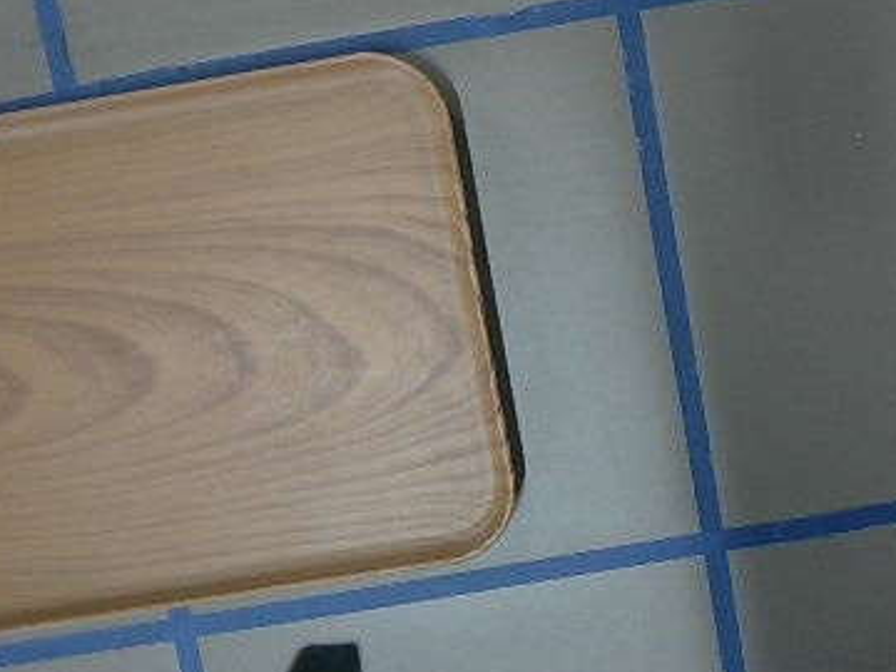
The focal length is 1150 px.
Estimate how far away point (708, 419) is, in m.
0.510
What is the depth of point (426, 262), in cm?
49.9
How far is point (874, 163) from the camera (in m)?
0.497
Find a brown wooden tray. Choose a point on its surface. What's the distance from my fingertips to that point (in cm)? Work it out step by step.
Where the fingertips would meet: pixel (706, 669), depth ≈ 16.0 cm
Brown wooden tray: pixel (153, 344), depth ≈ 50.5 cm
Forward = object depth - fingertip depth = 50.5 - 16.0 = 34.5 cm
Right of the fingertips ≈ -21.5 cm
Down from the fingertips ≈ -1.9 cm
Distance = √(forward² + right² + down²) = √(34.5² + (-21.5)² + (-1.9)²) = 40.7 cm
